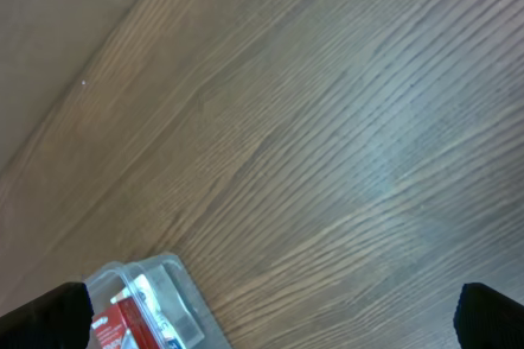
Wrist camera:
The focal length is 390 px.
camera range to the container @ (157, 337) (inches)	16.5
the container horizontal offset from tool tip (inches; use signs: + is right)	-4.9
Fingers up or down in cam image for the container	down
